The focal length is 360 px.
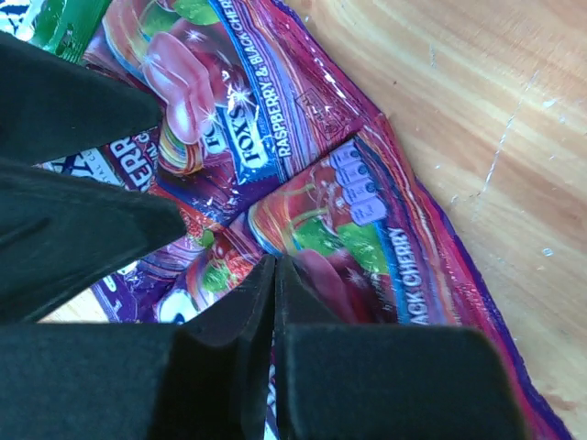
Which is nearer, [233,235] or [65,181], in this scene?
[65,181]

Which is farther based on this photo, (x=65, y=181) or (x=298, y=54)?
(x=298, y=54)

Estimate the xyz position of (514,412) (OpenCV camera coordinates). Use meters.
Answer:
(0.019, 0.016, 0.030)

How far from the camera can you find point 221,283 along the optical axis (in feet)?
0.495

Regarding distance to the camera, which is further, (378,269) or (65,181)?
(378,269)

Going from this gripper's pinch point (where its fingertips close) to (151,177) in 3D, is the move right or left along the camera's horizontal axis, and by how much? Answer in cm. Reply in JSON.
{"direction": "left", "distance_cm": 6.0}

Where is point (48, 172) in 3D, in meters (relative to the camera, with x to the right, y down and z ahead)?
(-0.058, -0.011, 0.084)

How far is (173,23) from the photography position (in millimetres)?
153

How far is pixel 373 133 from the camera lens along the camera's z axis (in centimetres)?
13.6

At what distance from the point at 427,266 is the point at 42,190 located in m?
0.113

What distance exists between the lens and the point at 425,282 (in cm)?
12.0

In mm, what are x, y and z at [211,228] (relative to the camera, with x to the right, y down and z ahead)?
(-36, 5, 160)

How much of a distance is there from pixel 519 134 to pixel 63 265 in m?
0.162

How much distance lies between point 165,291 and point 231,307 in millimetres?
95

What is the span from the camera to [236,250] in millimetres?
150

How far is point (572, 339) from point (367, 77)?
0.134 m

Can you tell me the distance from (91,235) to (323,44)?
0.125 m

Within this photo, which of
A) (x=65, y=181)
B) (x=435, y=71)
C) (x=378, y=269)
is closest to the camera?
(x=65, y=181)

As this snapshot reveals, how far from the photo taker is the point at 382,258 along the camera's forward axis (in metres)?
0.123

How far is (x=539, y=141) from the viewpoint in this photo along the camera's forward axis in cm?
13.6

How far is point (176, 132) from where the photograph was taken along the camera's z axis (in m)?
0.156

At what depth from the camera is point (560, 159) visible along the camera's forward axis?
0.134 m

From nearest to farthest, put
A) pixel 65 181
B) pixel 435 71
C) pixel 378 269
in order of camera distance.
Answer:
pixel 65 181, pixel 378 269, pixel 435 71

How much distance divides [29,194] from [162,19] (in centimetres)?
11.1

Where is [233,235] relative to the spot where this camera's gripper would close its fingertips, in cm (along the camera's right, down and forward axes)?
(-1.8, -1.2, 0.3)

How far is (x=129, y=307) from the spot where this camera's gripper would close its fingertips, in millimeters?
84

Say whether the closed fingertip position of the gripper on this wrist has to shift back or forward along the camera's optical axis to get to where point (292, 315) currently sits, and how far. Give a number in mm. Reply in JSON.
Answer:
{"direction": "back", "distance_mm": 64}
